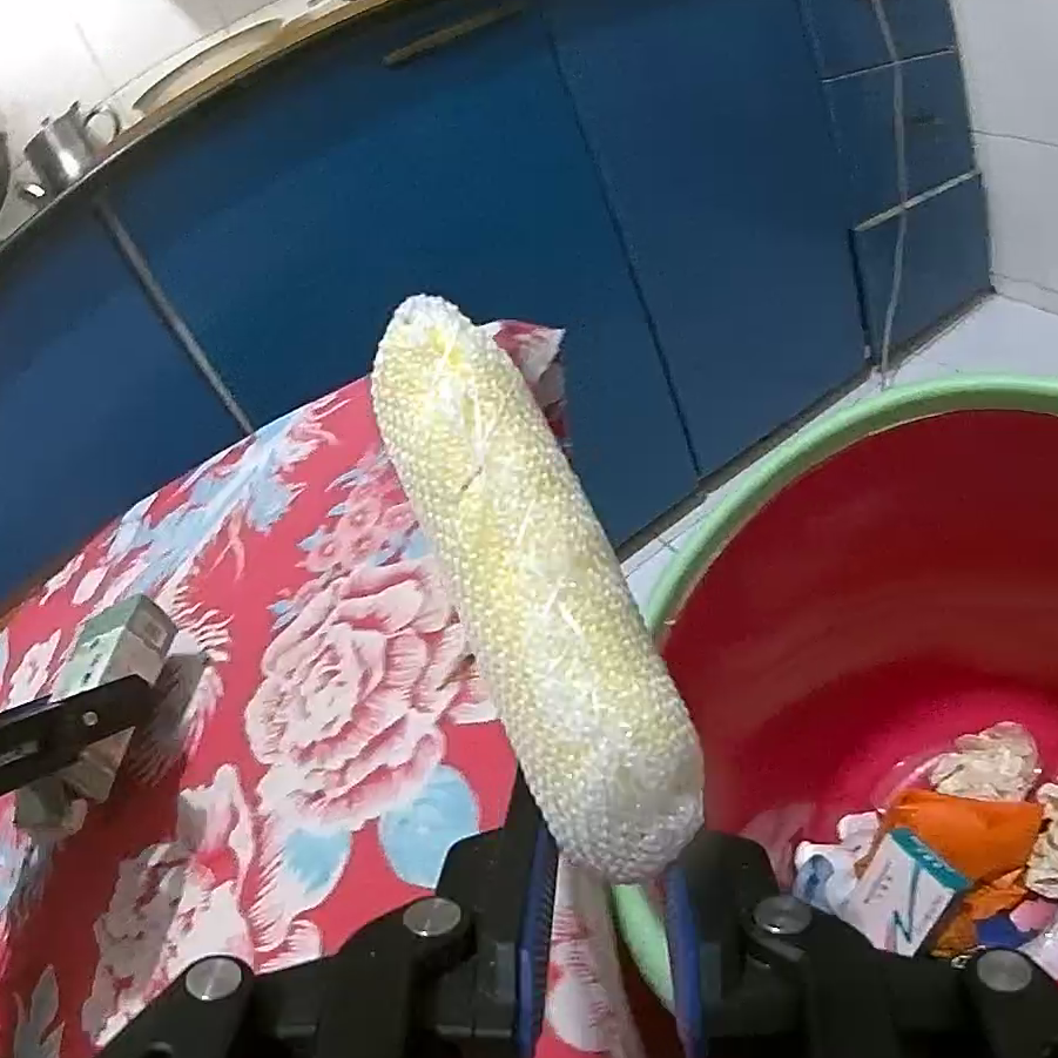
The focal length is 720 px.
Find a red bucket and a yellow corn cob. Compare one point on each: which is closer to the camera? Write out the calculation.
Red bucket: pixel (1023, 568), depth ~ 29.3 cm
Yellow corn cob: pixel (530, 604), depth ~ 8.1 cm
Compare the depths: 8.1 < 29.3
Closer: yellow corn cob
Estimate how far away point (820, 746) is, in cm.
38.6
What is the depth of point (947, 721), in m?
0.395
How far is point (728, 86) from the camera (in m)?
0.719
